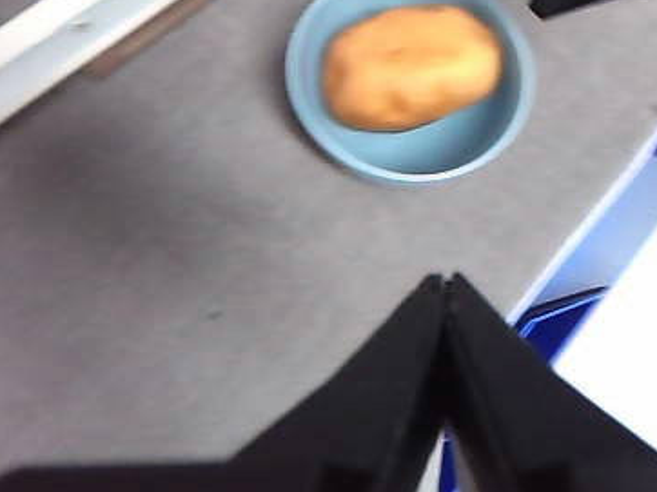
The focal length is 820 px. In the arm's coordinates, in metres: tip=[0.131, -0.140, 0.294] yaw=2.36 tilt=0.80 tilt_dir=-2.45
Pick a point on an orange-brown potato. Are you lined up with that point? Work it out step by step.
Orange-brown potato: at (409, 68)
Where the gripper would land if lowered straight down: (383, 465)
Gap right in the image ≈ 0.006 m
Gap up in the image ≈ 0.180 m
Image right, in the arm's axes = (cos(yaw), sin(yaw)) = (cos(2.36), sin(2.36)) = (-0.710, 0.704)
Image up, in the arm's axes = (-sin(yaw), cos(yaw)) = (-0.704, -0.710)
Move = gap right × image right + gap up × image up = 0.006 × (-0.710, 0.704) + 0.180 × (-0.704, -0.710) = (-0.131, -0.124) m
New position = tip + move = (0.131, -0.140) + (-0.131, -0.124) = (0.000, -0.264) m
Distance to move = √((-0.131)² + (-0.124)²) = 0.180 m
Lined up (within 0.02 m)? 0.180 ≥ 0.02, so no
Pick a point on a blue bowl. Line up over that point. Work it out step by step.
Blue bowl: at (396, 162)
Where the gripper would land if lowered straight down: (383, 465)
Gap right in the image ≈ 0.002 m
Gap up in the image ≈ 0.150 m
Image right, in the arm's axes = (cos(yaw), sin(yaw)) = (cos(2.36), sin(2.36)) = (-0.710, 0.704)
Image up, in the arm's axes = (-sin(yaw), cos(yaw)) = (-0.704, -0.710)
Move = gap right × image right + gap up × image up = 0.002 × (-0.710, 0.704) + 0.150 × (-0.704, -0.710) = (-0.107, -0.105) m
New position = tip + move = (0.131, -0.140) + (-0.107, -0.105) = (0.024, -0.245) m
Distance to move = √((-0.107)² + (-0.105)²) = 0.150 m
Already lined up (within 0.02 m)? 0.150 ≥ 0.02, so no
